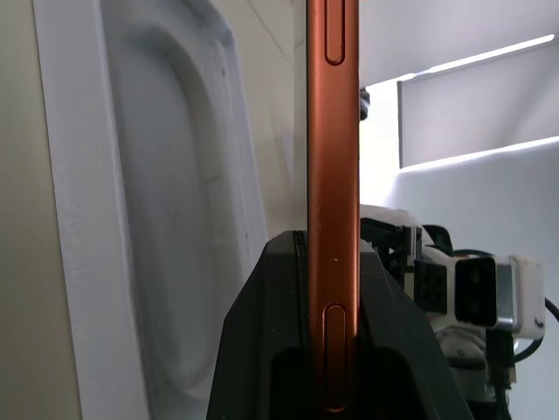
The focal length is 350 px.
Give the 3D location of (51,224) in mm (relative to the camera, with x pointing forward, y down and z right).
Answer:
(89, 3, -60)

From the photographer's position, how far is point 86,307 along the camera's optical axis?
0.303 ft

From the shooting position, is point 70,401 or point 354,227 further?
point 70,401

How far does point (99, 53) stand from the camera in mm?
100

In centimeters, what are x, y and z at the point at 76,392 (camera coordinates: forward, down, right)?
(9.0, 4.8, -5.4)

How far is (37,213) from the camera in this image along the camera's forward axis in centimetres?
8.7

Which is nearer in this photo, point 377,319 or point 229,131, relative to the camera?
point 377,319

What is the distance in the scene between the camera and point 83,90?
3.81 inches

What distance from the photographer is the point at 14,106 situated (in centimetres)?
8.5

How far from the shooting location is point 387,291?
0.071m

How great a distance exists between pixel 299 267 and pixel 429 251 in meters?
0.201

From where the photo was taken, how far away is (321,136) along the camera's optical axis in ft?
0.203

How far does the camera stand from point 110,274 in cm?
9.5

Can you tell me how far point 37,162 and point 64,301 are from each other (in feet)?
0.121

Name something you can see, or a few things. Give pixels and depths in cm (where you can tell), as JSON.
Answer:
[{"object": "phone", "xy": [331, 175], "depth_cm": 6.1}, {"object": "box", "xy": [156, 218]}]

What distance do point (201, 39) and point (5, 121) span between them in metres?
0.127

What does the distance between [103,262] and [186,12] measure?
0.459 feet
